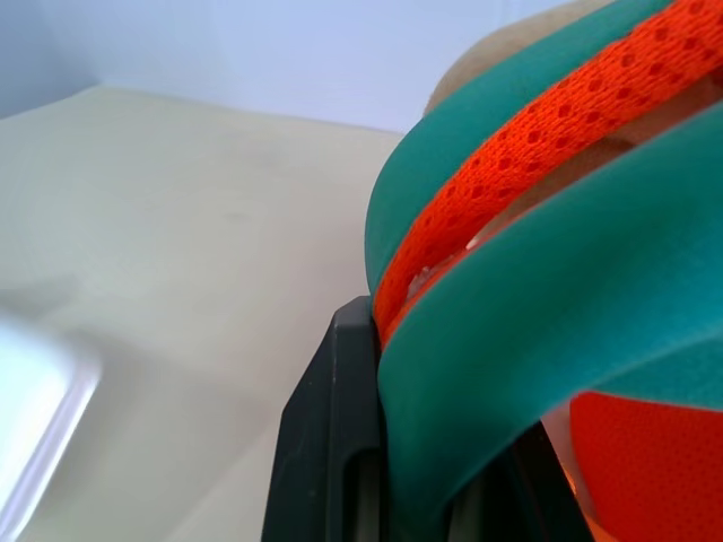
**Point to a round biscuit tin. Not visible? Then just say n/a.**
n/a

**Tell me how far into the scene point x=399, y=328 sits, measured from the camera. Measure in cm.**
Point x=399, y=328 sits about 6.3 centimetres away.

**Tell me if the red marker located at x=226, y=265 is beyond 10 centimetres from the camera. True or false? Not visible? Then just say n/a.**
n/a

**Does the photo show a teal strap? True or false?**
true

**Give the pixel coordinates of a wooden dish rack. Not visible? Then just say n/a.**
n/a

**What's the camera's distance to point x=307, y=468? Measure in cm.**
It's about 5.7 centimetres away.

